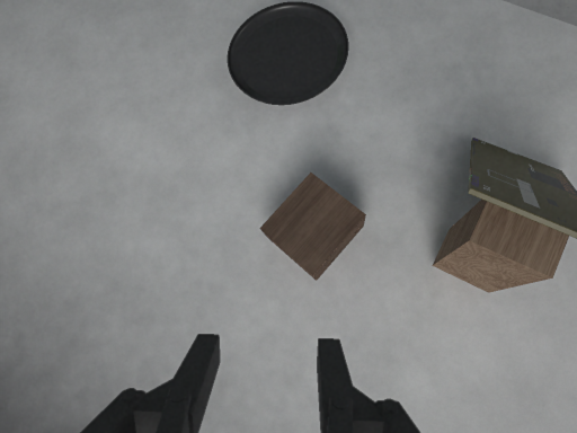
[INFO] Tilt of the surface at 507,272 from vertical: 0 degrees
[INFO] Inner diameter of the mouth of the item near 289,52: 15.1 centimetres
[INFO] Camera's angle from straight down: 19 degrees
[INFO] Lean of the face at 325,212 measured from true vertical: 90 degrees
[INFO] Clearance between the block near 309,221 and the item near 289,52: 10.6 centimetres
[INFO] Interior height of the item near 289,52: 1.0 centimetres
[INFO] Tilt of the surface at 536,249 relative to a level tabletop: 0 degrees
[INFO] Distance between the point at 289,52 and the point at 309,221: 24.5 centimetres
